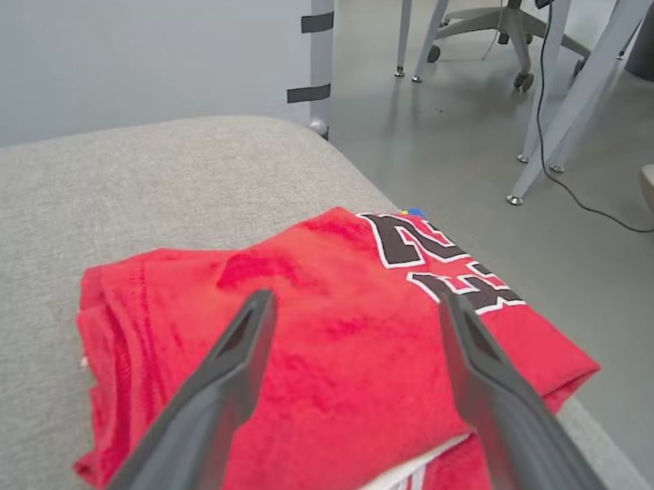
Is the surface at x=500, y=402 set back farther from the camera than the surface at x=220, y=205?
Answer: No
Depth reading at the surface at x=83, y=234?
Answer: The surface at x=83, y=234 sits about 0.258 m away.
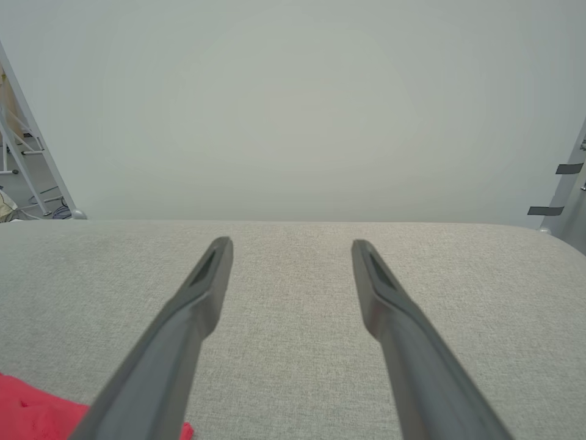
Is the surface at x=468, y=40 set back farther from the camera than the surface at x=169, y=102?
Answer: No
Depth reading at the surface at x=500, y=406?
Answer: The surface at x=500, y=406 sits about 0.230 m away.
